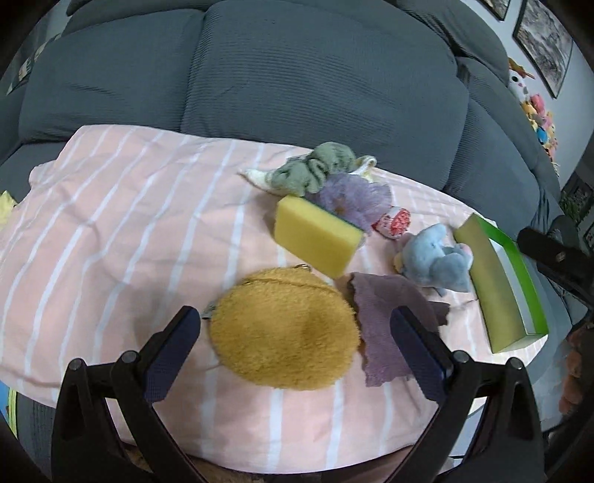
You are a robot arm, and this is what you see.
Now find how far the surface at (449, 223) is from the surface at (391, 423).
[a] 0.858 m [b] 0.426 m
[b] 0.426 m
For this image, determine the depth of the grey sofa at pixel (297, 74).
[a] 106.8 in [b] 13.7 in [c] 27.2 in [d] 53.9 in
[b] 13.7 in
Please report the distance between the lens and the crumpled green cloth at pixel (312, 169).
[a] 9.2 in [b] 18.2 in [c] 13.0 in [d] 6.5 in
[a] 9.2 in
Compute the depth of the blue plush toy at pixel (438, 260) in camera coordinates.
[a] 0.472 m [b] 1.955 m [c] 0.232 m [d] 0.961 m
[c] 0.232 m
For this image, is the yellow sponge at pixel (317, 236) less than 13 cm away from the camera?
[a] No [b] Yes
[a] No
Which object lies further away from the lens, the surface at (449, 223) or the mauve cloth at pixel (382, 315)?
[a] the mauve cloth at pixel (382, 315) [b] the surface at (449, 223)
[b] the surface at (449, 223)
